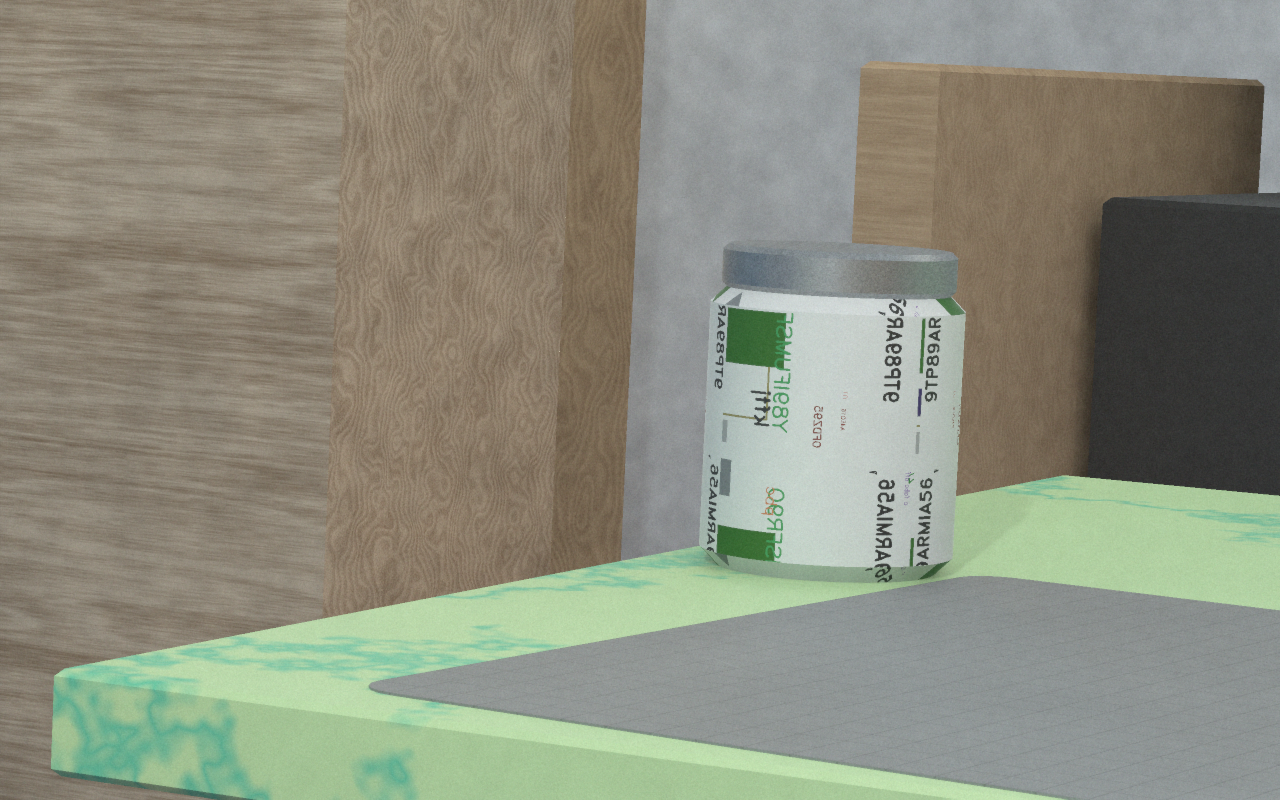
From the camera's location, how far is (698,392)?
385.4cm

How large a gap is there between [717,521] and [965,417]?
35.73 inches

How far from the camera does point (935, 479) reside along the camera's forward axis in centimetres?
134.1

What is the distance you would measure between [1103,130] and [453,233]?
0.448 metres

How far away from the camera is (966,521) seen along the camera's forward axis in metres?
1.531

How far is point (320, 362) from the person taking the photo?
2480 mm

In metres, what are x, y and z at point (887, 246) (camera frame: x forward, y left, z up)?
(1.384, -0.085, 0.053)

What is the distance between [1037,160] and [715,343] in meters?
0.983

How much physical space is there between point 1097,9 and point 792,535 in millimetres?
2743

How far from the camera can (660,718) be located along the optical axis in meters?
1.038

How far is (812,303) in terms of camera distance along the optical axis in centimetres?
132.4

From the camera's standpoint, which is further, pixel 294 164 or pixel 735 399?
pixel 294 164

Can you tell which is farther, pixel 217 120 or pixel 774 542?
pixel 217 120

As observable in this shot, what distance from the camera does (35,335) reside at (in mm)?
2578

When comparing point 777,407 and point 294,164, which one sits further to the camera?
point 294,164

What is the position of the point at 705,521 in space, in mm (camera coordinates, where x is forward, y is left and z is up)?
(1358, -22, -41)

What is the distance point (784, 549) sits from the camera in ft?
4.361
